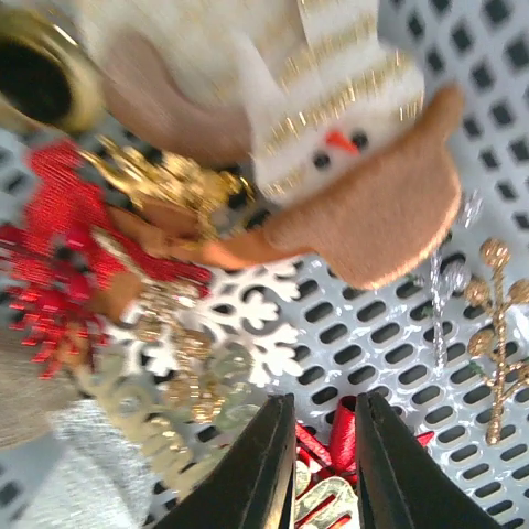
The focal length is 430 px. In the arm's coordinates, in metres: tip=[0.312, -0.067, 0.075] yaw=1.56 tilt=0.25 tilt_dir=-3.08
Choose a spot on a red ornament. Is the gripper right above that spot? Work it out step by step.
Red ornament: pixel (343, 430)
Going straight down, the gripper lands at: (327, 325)
Gap right in the image ≈ 0.005 m
Gap up in the image ≈ -0.035 m
Image right, in the arm's axes = (cos(yaw), sin(yaw)) = (cos(1.56), sin(1.56)) = (0.011, 1.000)
Image up, in the arm's axes = (-sin(yaw), cos(yaw)) = (-1.000, 0.011)
Move = gap right × image right + gap up × image up = 0.005 × (0.011, 1.000) + (-0.035) × (-1.000, 0.011) = (0.035, 0.005) m
Goal = tip + move = (0.312, -0.067) + (0.035, 0.005) = (0.347, -0.062) m
Length of the move = √(0.035² + 0.005²) = 0.035 m
Lined up (within 0.02 m)? 0.035 ≥ 0.02, so no
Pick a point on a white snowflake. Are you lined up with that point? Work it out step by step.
White snowflake: pixel (254, 320)
Going straight down, the gripper lands at: (327, 325)
Gap right in the image ≈ -0.026 m
Gap up in the image ≈ 0.003 m
Image right, in the arm's axes = (cos(yaw), sin(yaw)) = (cos(1.56), sin(1.56)) = (0.011, 1.000)
Image up, in the arm's axes = (-sin(yaw), cos(yaw)) = (-1.000, 0.011)
Move = gap right × image right + gap up × image up = -0.026 × (0.011, 1.000) + 0.003 × (-1.000, 0.011) = (-0.003, -0.026) m
Goal = tip + move = (0.312, -0.067) + (-0.003, -0.026) = (0.309, -0.093) m
Length of the move = √((-0.003)² + (-0.026)²) = 0.026 m
Lined up (within 0.02 m)? 0.026 ≥ 0.02, so no
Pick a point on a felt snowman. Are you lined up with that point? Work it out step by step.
Felt snowman: pixel (339, 143)
Going straight down, the gripper lands at: (327, 325)
Gap right in the image ≈ 0.004 m
Gap up in the image ≈ 0.060 m
Image right, in the arm's axes = (cos(yaw), sin(yaw)) = (cos(1.56), sin(1.56)) = (0.011, 1.000)
Image up, in the arm's axes = (-sin(yaw), cos(yaw)) = (-1.000, 0.011)
Move = gap right × image right + gap up × image up = 0.004 × (0.011, 1.000) + 0.060 × (-1.000, 0.011) = (-0.060, 0.005) m
Goal = tip + move = (0.312, -0.067) + (-0.060, 0.005) = (0.252, -0.062) m
Length of the move = √((-0.060)² + 0.005²) = 0.060 m
Lined up (within 0.02 m)? 0.060 ≥ 0.02, so no
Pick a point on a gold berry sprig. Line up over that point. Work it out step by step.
Gold berry sprig: pixel (499, 331)
Going straight down, the gripper lands at: (327, 325)
Gap right in the image ≈ 0.056 m
Gap up in the image ≈ 0.002 m
Image right, in the arm's axes = (cos(yaw), sin(yaw)) = (cos(1.56), sin(1.56)) = (0.011, 1.000)
Image up, in the arm's axes = (-sin(yaw), cos(yaw)) = (-1.000, 0.011)
Move = gap right × image right + gap up × image up = 0.056 × (0.011, 1.000) + 0.002 × (-1.000, 0.011) = (-0.001, 0.056) m
Goal = tip + move = (0.312, -0.067) + (-0.001, 0.056) = (0.311, -0.011) m
Length of the move = √((-0.001)² + 0.056²) = 0.056 m
Already lined up (within 0.02 m)? 0.056 ≥ 0.02, so no
